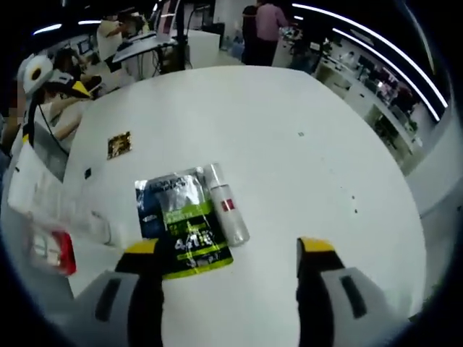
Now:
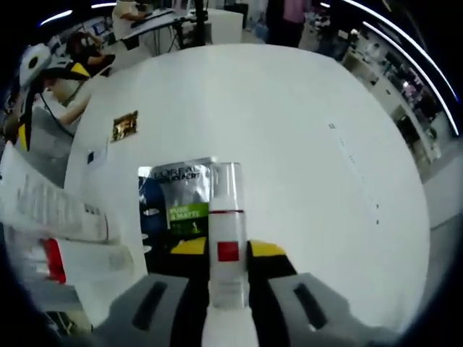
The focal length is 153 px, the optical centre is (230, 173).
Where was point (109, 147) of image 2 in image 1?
[105, 163]
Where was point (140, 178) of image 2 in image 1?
[137, 190]
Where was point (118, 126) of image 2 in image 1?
[112, 145]
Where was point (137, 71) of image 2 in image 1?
[125, 95]
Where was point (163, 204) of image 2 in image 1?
[159, 210]
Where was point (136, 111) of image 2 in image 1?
[128, 132]
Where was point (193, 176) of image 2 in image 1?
[183, 184]
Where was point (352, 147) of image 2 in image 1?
[323, 150]
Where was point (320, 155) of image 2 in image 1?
[292, 159]
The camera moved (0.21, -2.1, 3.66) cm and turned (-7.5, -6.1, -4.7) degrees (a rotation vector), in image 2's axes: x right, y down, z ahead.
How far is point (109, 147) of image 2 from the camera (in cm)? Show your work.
Match in image 1: (105, 163)
Lens distortion: too large to triangulate
Depth: about 21.5 cm
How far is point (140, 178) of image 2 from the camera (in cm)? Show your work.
Match in image 1: (137, 190)
Lens distortion: too large to triangulate
Depth: about 19.4 cm
